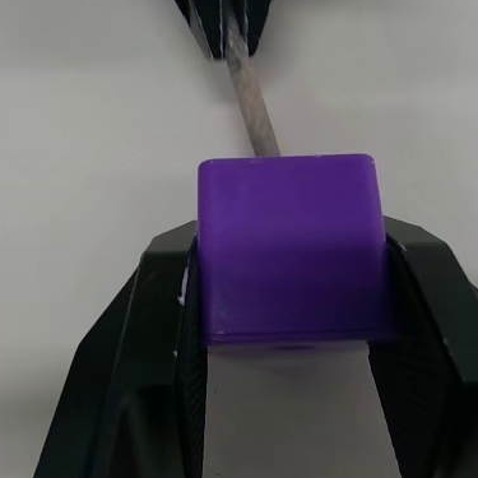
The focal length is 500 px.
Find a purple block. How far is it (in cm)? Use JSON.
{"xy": [291, 244], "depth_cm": 7.5}
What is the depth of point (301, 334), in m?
0.071
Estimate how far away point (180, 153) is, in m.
0.110
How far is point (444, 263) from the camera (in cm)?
7.1
